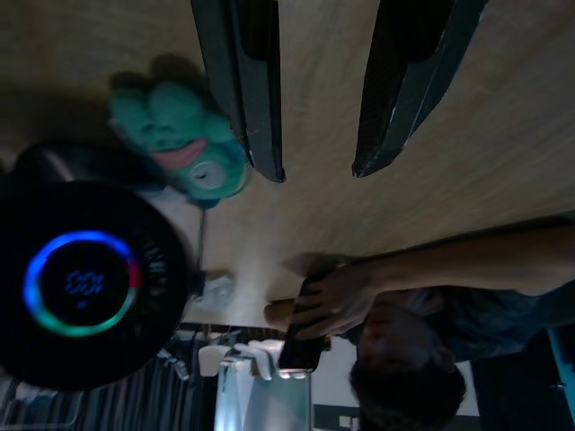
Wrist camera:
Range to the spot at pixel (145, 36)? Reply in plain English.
It's roughly 198 millimeters from the lens.

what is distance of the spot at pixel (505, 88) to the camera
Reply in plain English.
The depth is 230 millimeters.

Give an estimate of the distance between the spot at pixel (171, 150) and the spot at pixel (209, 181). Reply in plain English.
roughly 34 millimeters

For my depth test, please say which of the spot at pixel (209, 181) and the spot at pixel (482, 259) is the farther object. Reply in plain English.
My answer is the spot at pixel (482, 259).

